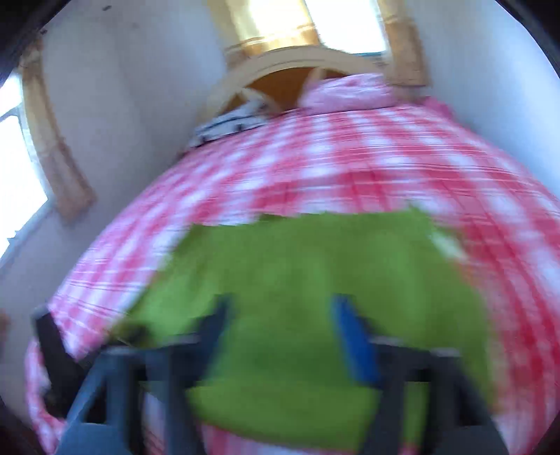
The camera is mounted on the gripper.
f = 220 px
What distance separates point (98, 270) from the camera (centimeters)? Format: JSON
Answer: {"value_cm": 45.4}
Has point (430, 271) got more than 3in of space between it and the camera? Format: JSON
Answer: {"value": true}
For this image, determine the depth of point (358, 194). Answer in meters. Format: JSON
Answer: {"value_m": 0.348}
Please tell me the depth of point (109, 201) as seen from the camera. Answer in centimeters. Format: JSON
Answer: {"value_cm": 126.6}
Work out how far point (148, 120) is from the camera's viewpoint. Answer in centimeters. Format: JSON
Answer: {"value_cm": 158.6}
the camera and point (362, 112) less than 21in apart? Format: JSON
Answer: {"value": false}
